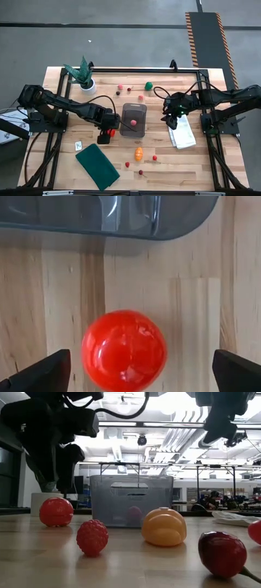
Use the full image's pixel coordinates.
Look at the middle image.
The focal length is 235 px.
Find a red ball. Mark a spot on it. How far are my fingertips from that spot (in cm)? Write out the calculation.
Where the fingertips would meet: pixel (147, 362), depth ≈ 11.0 cm
Red ball: pixel (124, 351), depth ≈ 13.9 cm
Ahead = object depth - fingertip depth = 13.9 - 11.0 = 2.9 cm
Right of the fingertips ≈ -1.1 cm
Down from the fingertips ≈ -0.1 cm
Total distance = √(ahead² + right² + down²) = √(2.9² + (-1.1)² + (-0.1)²) = 3.1 cm
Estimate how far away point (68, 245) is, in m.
0.167
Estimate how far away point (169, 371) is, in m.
0.183
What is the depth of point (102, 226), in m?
0.168
